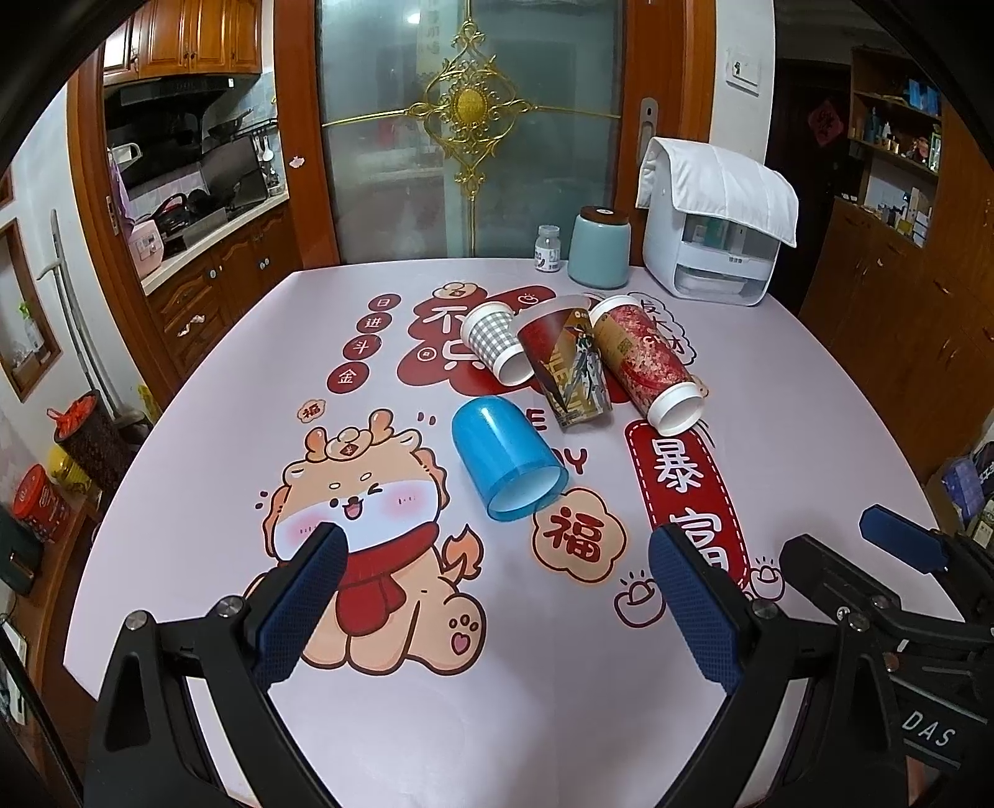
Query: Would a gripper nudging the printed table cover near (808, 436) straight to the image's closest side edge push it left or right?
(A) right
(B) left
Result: A
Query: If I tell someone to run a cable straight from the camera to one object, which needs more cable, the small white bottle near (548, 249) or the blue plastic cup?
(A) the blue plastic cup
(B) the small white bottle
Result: B
